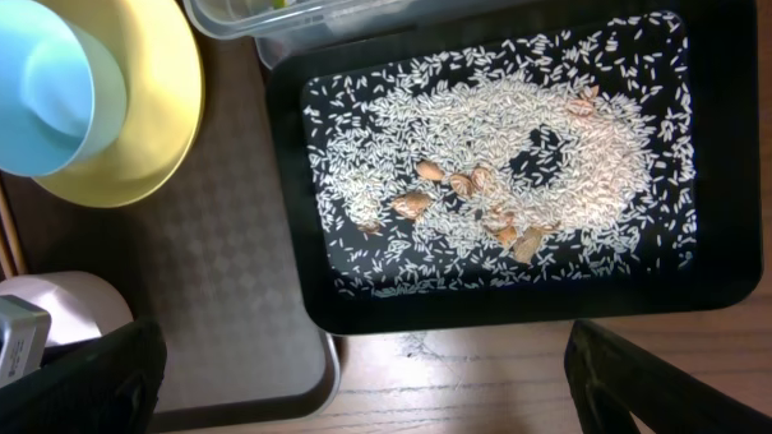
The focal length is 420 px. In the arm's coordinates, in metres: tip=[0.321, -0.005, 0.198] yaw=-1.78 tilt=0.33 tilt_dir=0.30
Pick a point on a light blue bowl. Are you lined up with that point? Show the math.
Light blue bowl: at (38, 75)
Going straight down, the gripper lands at: (409, 213)
Offset right in the picture ≈ -0.295 m
Offset up in the picture ≈ 0.102 m
Picture right, in the arm's axes = (cos(yaw), sin(yaw)) = (cos(-1.78), sin(-1.78)) = (-0.208, -0.978)
Picture up, in the arm's axes = (-sin(yaw), cos(yaw)) = (0.978, -0.208)
Move = offset right * picture right + offset up * picture up = -0.295 * (-0.208, -0.978) + 0.102 * (0.978, -0.208) = (0.161, 0.267) m
New position = tip + move = (0.321, -0.005) + (0.161, 0.267) = (0.482, 0.262) m
Distance to move = sqrt(0.161^2 + 0.267^2) = 0.312 m
Lined up (within 0.02 m)? 0.312 >= 0.02, so no
